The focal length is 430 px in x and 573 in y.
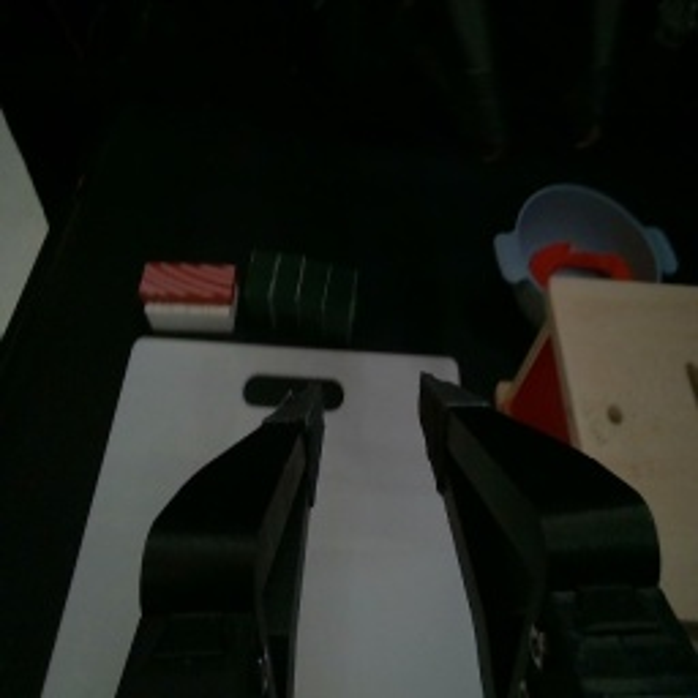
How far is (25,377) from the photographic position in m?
0.355

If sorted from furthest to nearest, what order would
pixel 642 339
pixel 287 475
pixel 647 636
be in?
pixel 642 339
pixel 287 475
pixel 647 636

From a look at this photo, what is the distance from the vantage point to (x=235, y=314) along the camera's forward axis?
389 millimetres

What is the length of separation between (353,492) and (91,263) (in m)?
0.305

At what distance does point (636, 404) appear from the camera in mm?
232

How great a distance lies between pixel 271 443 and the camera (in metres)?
0.101

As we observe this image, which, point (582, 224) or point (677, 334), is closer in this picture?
point (677, 334)

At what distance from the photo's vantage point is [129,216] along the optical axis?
0.440 meters

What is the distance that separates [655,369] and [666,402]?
0.016m

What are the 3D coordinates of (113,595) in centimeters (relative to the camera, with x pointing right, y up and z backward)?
(-15.3, -12.1, -27.8)

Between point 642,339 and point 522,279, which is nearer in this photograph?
point 642,339

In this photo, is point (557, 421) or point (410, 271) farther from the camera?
point (410, 271)

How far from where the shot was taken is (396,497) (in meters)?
0.316

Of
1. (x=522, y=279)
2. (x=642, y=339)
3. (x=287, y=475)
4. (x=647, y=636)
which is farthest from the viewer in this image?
(x=522, y=279)

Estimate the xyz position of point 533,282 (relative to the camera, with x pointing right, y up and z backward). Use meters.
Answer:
(0.156, 0.042, -0.354)

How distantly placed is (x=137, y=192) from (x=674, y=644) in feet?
1.655

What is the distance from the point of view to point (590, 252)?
0.413 m

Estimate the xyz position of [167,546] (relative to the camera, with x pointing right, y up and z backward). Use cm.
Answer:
(-3.0, -2.5, -7.1)

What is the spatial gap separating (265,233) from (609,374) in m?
0.317

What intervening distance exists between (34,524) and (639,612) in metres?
0.365

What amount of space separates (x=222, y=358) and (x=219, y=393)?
0.088ft

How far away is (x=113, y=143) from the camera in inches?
19.29

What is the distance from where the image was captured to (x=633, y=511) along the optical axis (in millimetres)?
72
